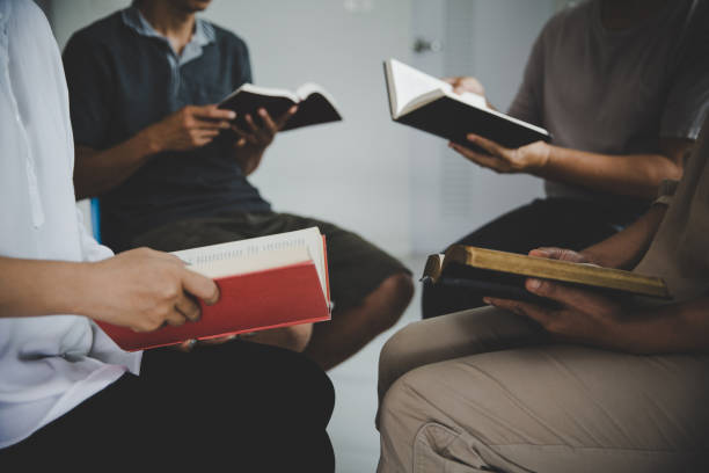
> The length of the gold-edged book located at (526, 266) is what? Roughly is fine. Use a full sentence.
The length of the gold-edged book located at (526, 266) is about 21 cm.
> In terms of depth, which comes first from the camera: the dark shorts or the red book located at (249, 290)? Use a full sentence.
Between the red book located at (249, 290) and the dark shorts, the nearer to the camera turns out to be the red book.
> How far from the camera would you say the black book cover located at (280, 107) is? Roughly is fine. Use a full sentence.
Relative to the camera, the black book cover located at (280, 107) sits at a depth of 96 cm.
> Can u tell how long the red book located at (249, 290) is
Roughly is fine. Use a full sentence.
The length of the red book located at (249, 290) is about 20 cm.
